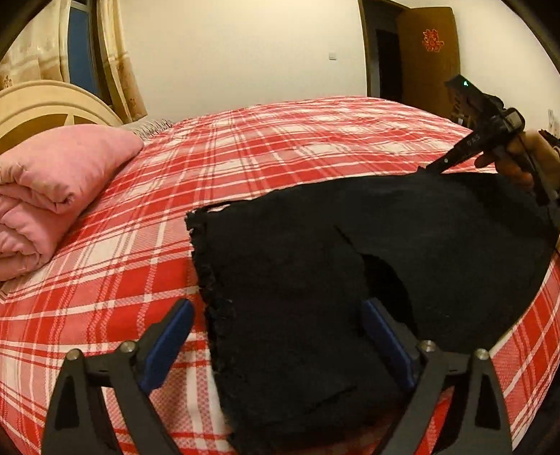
**Which object lies further away from the lens, the plaid bedspread at pixel (300, 146) or the spot at pixel (304, 76)?**
Comparing the plaid bedspread at pixel (300, 146) with the spot at pixel (304, 76), the object at greater depth is the spot at pixel (304, 76).

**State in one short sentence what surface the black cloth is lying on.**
It is lying on a bed with a red and white plaid cover.

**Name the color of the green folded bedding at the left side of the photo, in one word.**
Pink

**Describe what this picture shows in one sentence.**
A black cloth lies on a bed with a red and white plaid cover, with gripper jaws in the foreground, another gripper holding the cloth at the right, and a folded pink blanket or cushion at the left.

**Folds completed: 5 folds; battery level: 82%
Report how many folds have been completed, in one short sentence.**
5 folds have been completed.

